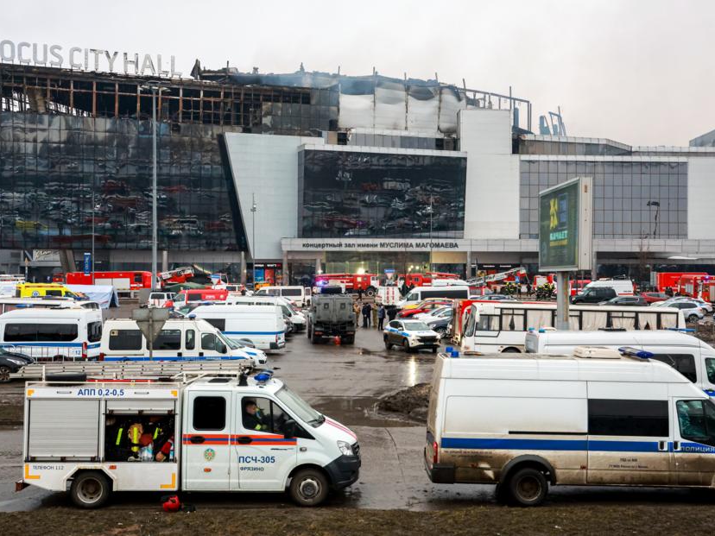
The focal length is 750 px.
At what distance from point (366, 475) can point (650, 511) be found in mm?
4833

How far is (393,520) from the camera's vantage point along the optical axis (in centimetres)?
978

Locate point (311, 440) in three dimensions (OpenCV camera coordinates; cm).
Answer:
(-68, 254, 1106)

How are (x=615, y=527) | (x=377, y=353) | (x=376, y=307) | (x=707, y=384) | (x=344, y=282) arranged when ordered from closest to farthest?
1. (x=615, y=527)
2. (x=707, y=384)
3. (x=377, y=353)
4. (x=376, y=307)
5. (x=344, y=282)

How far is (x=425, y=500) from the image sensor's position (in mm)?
11585

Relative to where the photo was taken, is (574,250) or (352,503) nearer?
(352,503)

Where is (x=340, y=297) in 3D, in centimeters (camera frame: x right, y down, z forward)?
(-84, 147, 3773)

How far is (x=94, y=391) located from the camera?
10.8 m

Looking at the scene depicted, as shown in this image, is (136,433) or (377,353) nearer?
(136,433)

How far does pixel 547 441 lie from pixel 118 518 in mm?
6050

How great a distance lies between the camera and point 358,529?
934cm

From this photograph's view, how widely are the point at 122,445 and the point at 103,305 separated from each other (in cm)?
4834

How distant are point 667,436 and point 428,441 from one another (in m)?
3.54

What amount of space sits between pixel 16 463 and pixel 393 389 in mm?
11755

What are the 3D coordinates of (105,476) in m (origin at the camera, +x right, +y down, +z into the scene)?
(-3.61, 2.99, 10.82)

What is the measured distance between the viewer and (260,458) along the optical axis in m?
11.0

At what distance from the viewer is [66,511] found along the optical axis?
10454mm

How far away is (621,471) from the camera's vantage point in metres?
11.0

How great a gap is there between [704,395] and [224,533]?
7271 mm

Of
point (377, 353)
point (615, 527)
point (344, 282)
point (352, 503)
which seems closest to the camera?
point (615, 527)

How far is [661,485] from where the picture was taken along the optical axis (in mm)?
11097

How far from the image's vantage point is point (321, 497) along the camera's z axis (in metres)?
10.9
